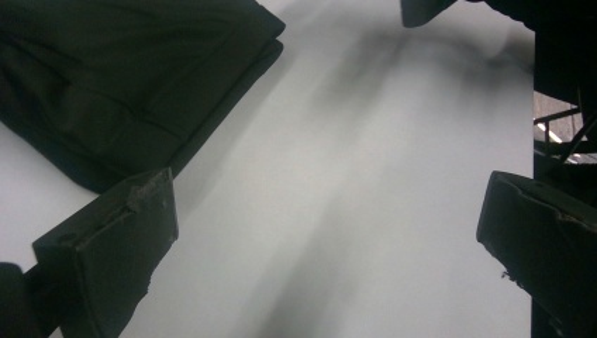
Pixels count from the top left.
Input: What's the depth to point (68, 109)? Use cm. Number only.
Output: 15.0
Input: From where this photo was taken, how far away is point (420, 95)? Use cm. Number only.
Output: 26.5
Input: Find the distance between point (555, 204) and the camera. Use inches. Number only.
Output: 2.6
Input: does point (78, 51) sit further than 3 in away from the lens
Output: Yep
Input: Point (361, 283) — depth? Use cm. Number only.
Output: 16.6
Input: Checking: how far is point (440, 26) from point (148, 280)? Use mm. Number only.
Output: 377
